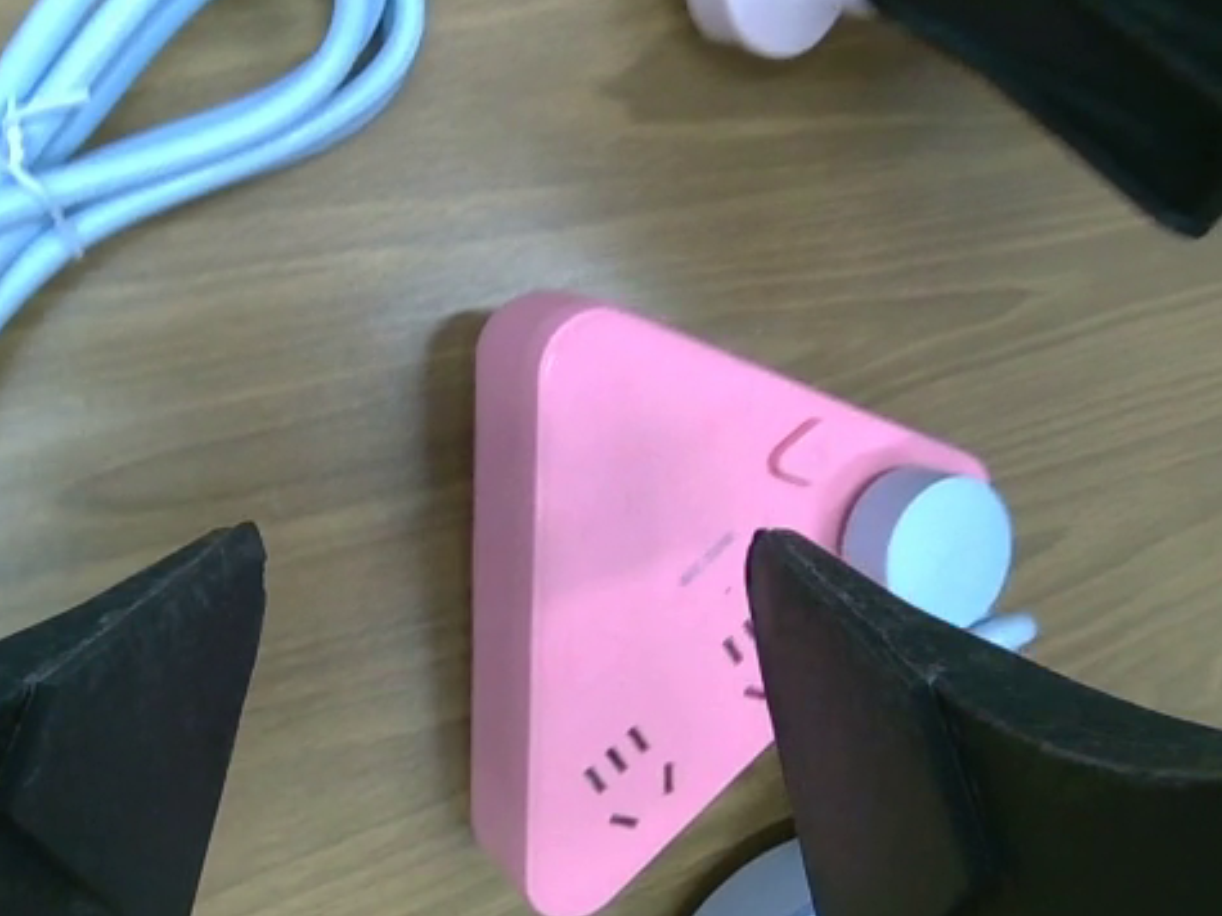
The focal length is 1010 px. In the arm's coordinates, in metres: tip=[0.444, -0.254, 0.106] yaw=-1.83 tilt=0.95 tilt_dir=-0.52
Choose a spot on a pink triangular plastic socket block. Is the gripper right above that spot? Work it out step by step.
Pink triangular plastic socket block: pixel (636, 448)
Spot straight below the gripper: (392, 511)
Error right in the picture ≈ 0.040 m
Error up in the picture ≈ 0.014 m
Picture right, in the arm's axes = (cos(yaw), sin(yaw)) = (cos(-1.83), sin(-1.83)) = (-0.256, -0.967)
Picture up, in the arm's axes = (-sin(yaw), cos(yaw)) = (0.967, -0.256)
Move = error right · picture right + error up · picture up = 0.040 · (-0.256, -0.967) + 0.014 · (0.967, -0.256) = (0.003, -0.042) m
New position = tip + move = (0.444, -0.254) + (0.003, -0.042) = (0.447, -0.296) m
Distance to move = √(0.003² + (-0.042)²) = 0.042 m
Lined up (within 0.02 m)? 0.042 ≥ 0.02, so no
